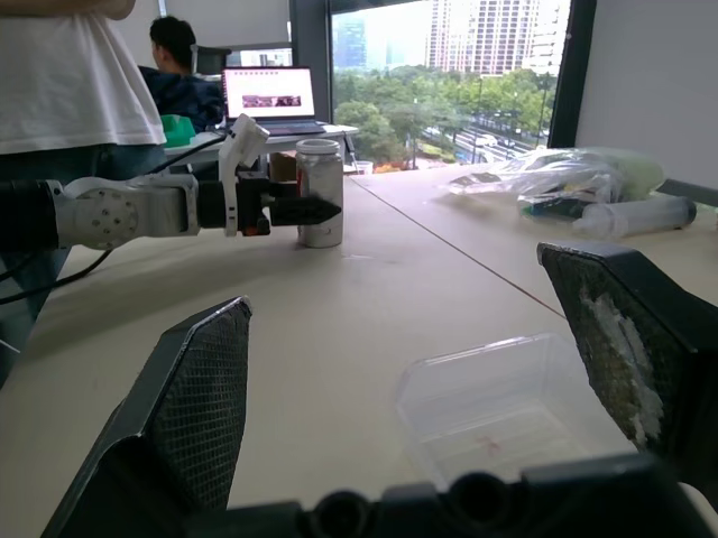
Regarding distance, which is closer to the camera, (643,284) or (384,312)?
(643,284)

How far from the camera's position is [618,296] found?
7.1 cm

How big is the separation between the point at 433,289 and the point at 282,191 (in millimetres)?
179

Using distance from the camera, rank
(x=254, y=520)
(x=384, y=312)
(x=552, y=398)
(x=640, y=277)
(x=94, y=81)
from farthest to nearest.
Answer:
(x=94, y=81) → (x=384, y=312) → (x=552, y=398) → (x=640, y=277) → (x=254, y=520)

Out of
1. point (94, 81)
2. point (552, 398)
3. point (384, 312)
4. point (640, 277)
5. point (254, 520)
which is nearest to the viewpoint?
point (254, 520)

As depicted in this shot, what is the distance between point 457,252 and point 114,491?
1.468 ft

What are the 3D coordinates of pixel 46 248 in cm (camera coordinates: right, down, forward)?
(-25.4, -1.4, 36.1)

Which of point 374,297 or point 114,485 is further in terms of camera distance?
point 374,297

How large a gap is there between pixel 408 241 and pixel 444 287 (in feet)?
0.376

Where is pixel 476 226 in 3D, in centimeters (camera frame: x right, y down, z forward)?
(15.0, -4.8, 53.8)

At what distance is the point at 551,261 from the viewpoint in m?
0.097

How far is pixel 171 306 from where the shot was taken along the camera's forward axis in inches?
13.78

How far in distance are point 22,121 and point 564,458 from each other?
112.2 centimetres

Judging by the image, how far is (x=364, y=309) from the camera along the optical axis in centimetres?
35.2

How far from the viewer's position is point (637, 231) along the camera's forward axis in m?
0.507

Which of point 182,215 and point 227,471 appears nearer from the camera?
point 227,471

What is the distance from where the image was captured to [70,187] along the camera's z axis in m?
0.370

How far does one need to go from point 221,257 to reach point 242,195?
6.3 cm

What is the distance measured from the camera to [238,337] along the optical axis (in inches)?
3.67

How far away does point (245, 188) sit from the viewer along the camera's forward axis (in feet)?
1.352

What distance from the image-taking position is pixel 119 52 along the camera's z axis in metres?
0.936

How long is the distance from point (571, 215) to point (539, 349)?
334 mm

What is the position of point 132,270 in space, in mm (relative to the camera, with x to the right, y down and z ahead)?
(-200, 4, 398)
